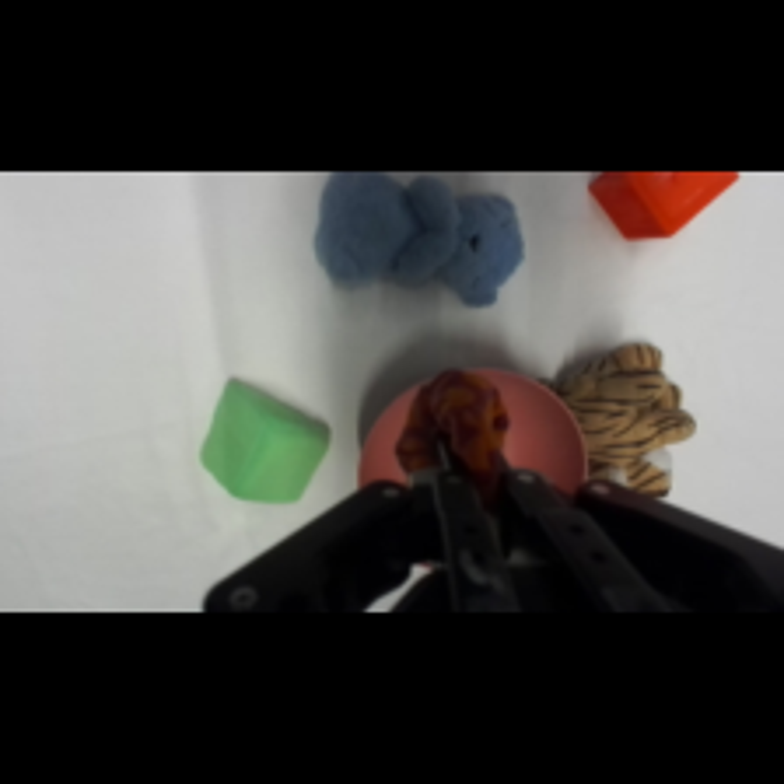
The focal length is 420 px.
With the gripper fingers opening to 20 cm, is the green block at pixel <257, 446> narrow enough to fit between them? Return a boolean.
true
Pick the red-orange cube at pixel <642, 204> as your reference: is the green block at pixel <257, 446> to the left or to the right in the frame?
left
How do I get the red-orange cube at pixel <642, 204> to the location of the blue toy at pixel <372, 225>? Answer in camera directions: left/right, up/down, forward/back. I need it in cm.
left: 18.4 cm / down: 1.7 cm / back: 0.7 cm
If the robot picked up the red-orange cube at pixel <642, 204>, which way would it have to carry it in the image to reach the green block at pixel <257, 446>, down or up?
down
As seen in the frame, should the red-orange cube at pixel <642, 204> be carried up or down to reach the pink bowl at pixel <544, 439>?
down
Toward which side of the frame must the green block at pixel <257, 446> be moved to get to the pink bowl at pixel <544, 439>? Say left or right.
right
